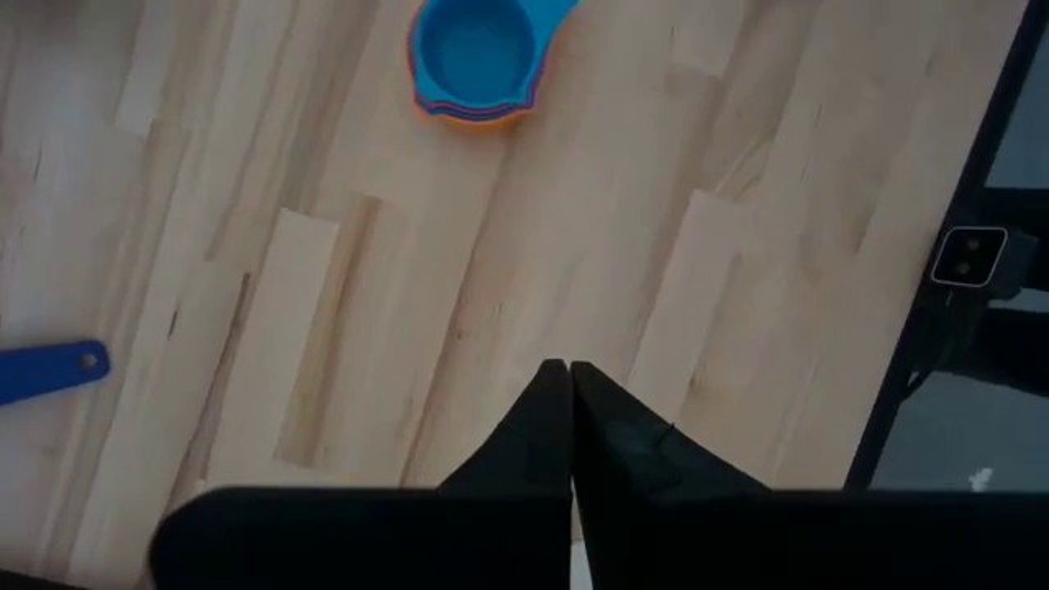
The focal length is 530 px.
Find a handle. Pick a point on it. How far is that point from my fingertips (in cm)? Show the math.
Where the fingertips would meet: at (577, 393), depth ≈ 11.0 cm
Handle: at (41, 369), depth ≈ 35.2 cm
Forward = object depth - fingertip depth = 35.2 - 11.0 = 24.2 cm
Right of the fingertips ≈ -33.6 cm
Down from the fingertips ≈ 2.7 cm
Total distance = √(forward² + right² + down²) = √(24.2² + (-33.6)² + 2.7²) = 41.5 cm
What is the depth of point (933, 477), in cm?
42.7
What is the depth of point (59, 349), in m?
0.355
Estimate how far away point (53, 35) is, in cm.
34.4
